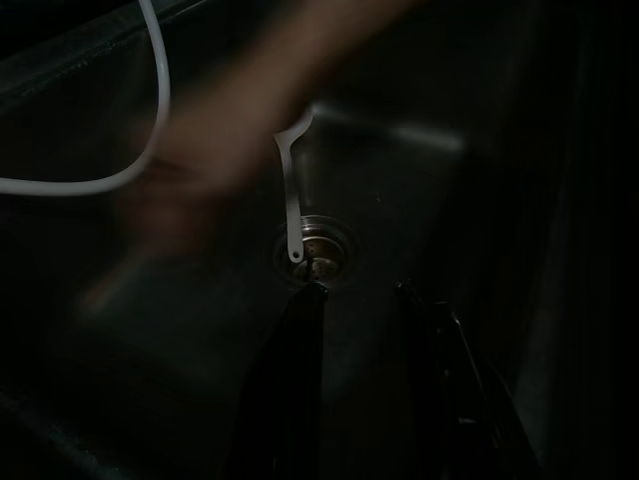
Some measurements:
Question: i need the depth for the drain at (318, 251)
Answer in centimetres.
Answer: 43.9

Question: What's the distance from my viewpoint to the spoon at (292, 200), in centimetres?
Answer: 47.5

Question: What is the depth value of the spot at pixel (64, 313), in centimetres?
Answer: 35.4

